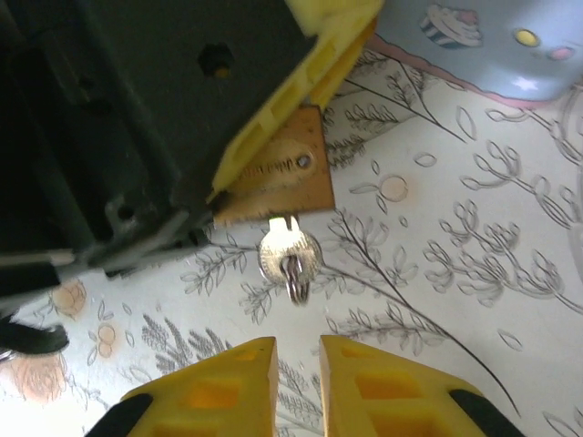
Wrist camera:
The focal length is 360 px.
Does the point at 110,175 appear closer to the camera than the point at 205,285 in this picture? yes
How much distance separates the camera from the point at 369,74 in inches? approx. 4.9 inches
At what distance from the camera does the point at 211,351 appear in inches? approx. 5.3 inches
